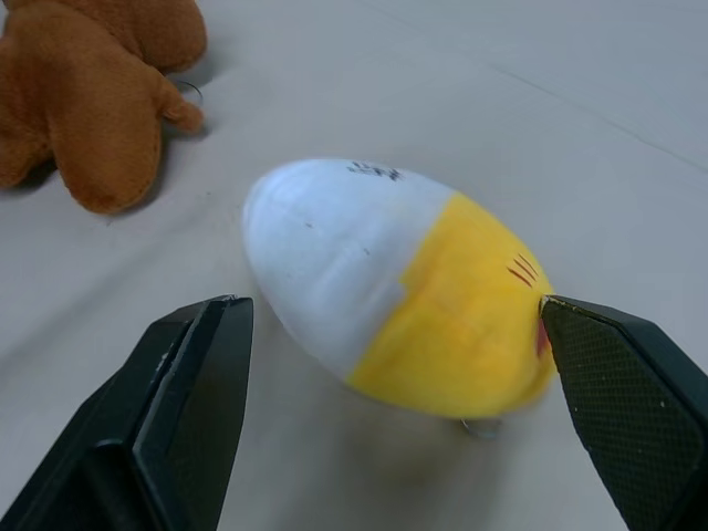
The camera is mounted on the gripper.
- point [435, 243] depth (from camera): 0.103 m
- point [460, 495] range from camera: 0.115 m
- the egg-shaped plush toy at [387, 282] distance to camera: 0.099 m
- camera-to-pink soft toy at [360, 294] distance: not in this picture
